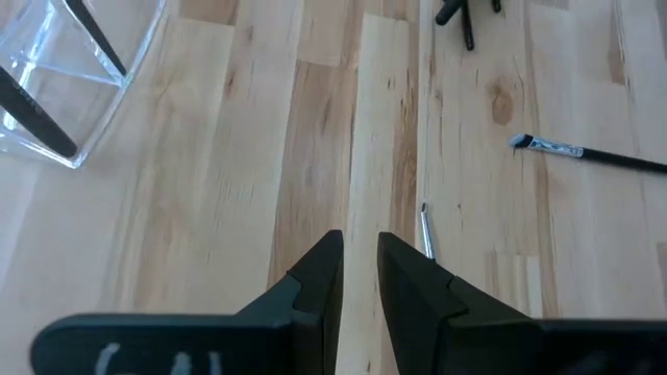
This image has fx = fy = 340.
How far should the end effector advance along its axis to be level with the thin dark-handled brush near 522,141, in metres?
0.141

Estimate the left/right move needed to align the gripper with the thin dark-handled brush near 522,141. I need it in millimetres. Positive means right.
122

